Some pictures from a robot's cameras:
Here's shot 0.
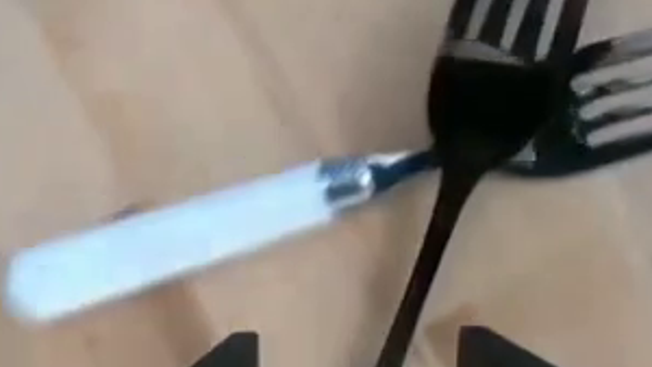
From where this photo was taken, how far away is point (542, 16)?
5 in.

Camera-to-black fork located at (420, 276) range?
6 in.

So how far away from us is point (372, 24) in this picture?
6 in.

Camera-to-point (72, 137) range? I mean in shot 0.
7 in.

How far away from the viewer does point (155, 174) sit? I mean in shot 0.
6 in.

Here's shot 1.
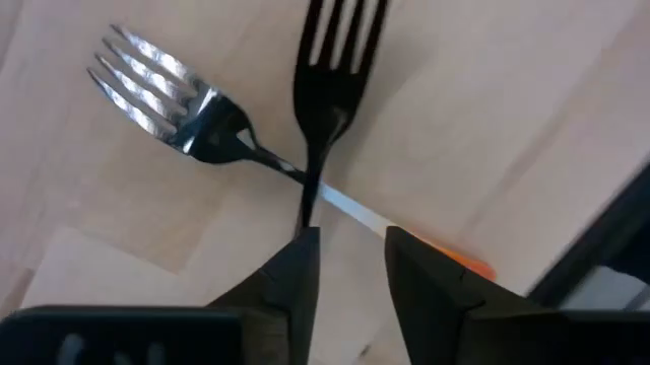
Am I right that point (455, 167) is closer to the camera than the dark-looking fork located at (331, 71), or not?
No.

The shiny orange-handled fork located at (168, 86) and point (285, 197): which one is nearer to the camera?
The shiny orange-handled fork located at (168, 86).

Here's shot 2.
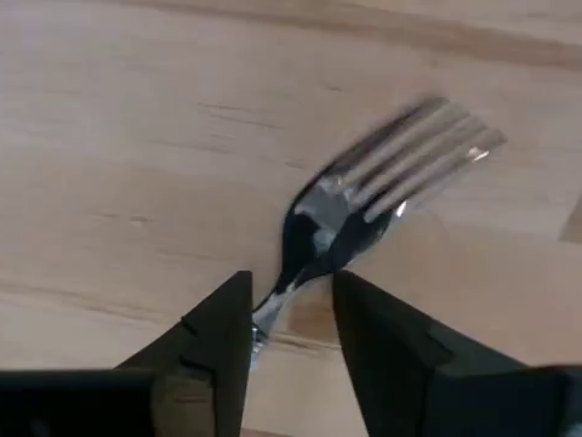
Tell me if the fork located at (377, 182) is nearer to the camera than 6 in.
Yes.

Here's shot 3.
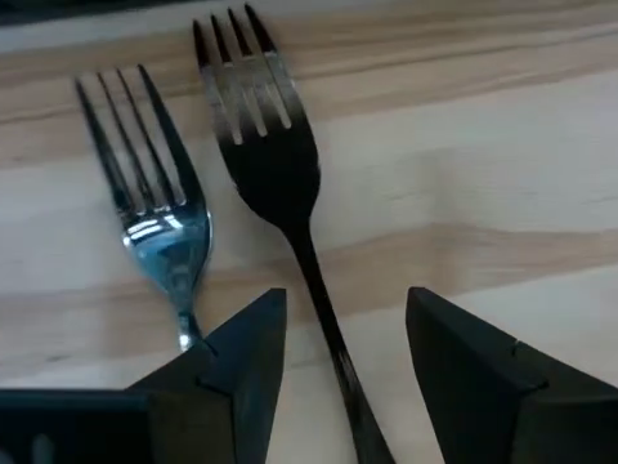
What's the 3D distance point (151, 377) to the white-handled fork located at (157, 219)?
2 in.

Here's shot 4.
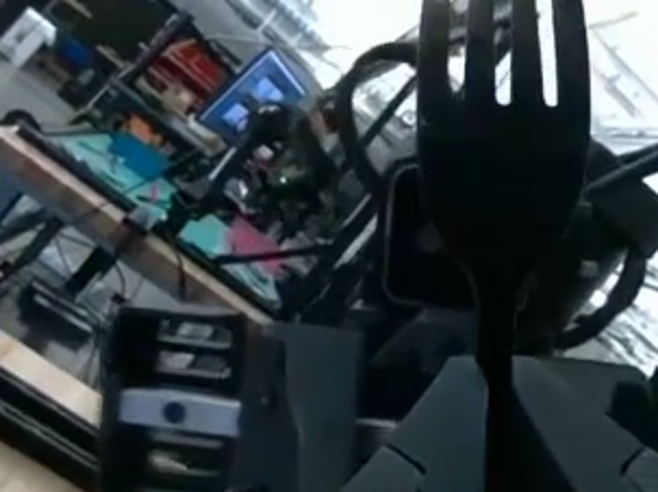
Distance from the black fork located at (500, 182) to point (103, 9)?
194 in.

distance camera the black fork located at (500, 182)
4 in.

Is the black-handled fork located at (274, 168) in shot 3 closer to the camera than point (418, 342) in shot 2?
No.

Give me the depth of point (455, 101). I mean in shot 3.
5 in.

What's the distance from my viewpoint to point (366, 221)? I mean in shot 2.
4 in.

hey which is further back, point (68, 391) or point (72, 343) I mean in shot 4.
Point (72, 343).

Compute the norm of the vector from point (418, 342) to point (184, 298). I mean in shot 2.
3 in.

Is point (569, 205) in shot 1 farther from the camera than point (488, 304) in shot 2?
Yes.

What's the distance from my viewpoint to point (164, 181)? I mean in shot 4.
95 in.

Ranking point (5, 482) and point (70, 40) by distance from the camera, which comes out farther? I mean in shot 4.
Point (70, 40).

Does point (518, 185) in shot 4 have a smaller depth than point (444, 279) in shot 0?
Yes.

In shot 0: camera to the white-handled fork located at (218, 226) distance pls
6 in.

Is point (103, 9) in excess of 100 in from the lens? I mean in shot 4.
Yes.

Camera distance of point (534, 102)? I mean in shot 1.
5 in.

